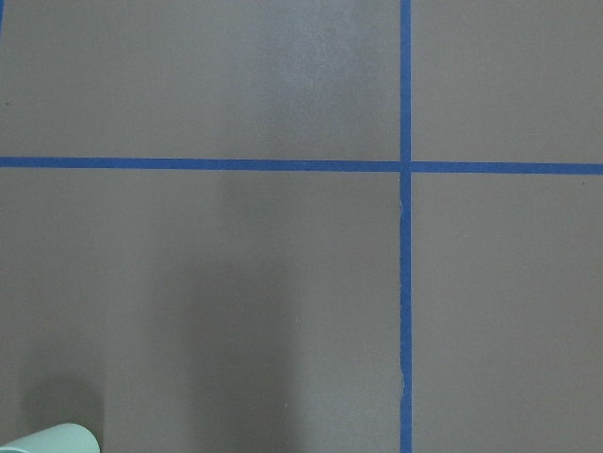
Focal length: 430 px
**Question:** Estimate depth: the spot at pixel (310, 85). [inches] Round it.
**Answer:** 16

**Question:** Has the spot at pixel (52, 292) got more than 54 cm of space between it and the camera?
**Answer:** no

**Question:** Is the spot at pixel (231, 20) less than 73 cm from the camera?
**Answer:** yes

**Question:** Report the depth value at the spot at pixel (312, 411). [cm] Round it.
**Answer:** 38

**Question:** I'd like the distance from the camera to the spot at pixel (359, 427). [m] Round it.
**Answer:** 0.38

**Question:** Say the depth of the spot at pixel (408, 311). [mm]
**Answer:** 391

